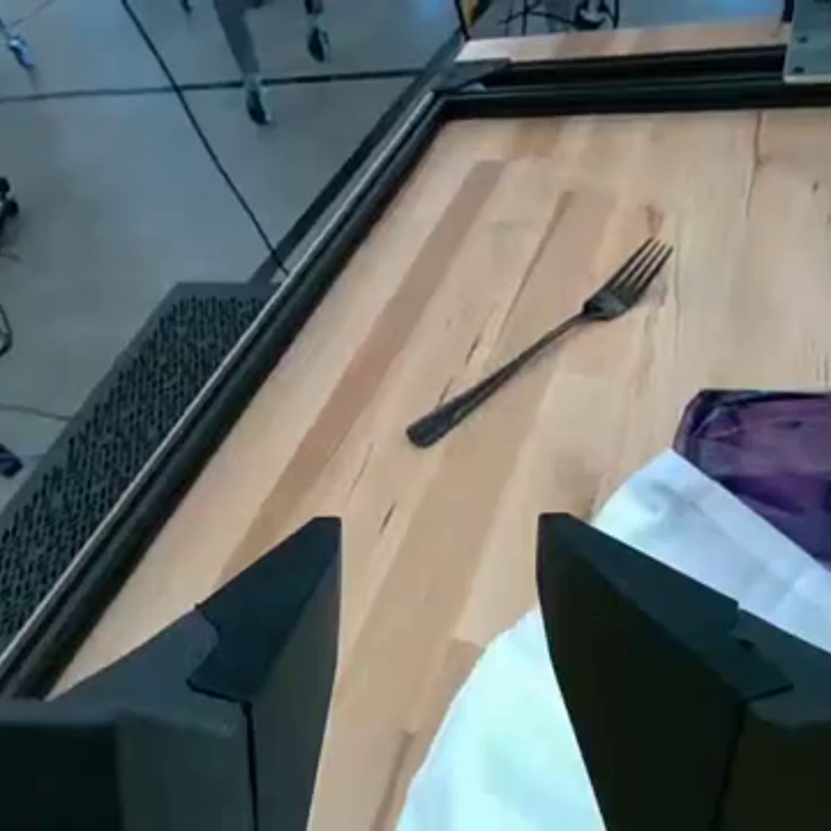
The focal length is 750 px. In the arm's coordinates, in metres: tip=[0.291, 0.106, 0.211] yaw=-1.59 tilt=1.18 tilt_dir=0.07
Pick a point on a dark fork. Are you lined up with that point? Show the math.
Dark fork: at (624, 289)
Where the gripper would land if lowered straight down: below the image
Gap right in the image: about 0.103 m
Gap up in the image: about 0.340 m
Image right, in the arm's axes = (cos(yaw), sin(yaw)) = (cos(-1.59), sin(-1.59)) = (-0.019, -1.000)
Image up, in the arm's axes = (-sin(yaw), cos(yaw)) = (1.000, -0.019)
Move = gap right * image right + gap up * image up = 0.103 * (-0.019, -1.000) + 0.340 * (1.000, -0.019) = (0.338, -0.109) m
Target = tip + move = (0.291, 0.106) + (0.338, -0.109) = (0.629, -0.003) m
Length of the move = sqrt(0.338^2 + (-0.109)^2) = 0.355 m
Lined up (within 0.02 m)? 0.355 >= 0.02, so no
